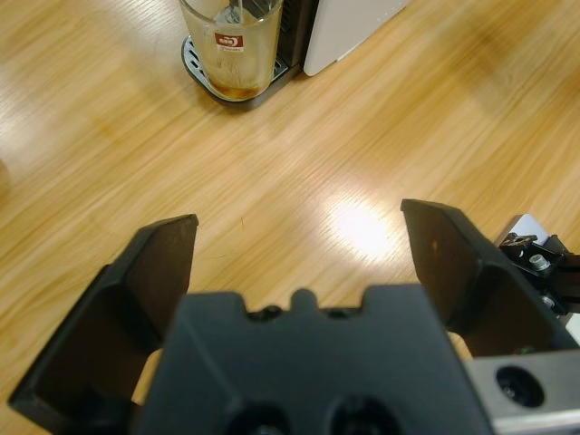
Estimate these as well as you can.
how far between the tumbler seen at 233,46 and the surface at 235,220
(in millimeters) Roughly is fine. Don't use digits.
One hundred forty millimetres.
Guess how far the surface at 232,195 is from the lens. (in millimeters) Roughly is fine. Don't use digits.
Two hundred sixty-three millimetres.
Which object, the surface at 235,220 or the tumbler seen at 233,46, has more distance to the camera?
The surface at 235,220.
the surface at 532,279 vs the surface at 552,223, which is further away
The surface at 552,223.
Tell me by how much the surface at 197,196 is farther from the camera than the surface at 394,312. (in millimeters) Roughly is fine. Don't use digits.
Two hundred six millimetres.
depth of the surface at 315,230
(in millimeters) Roughly is fine. Don't use digits.
Two hundred seventy-three millimetres.
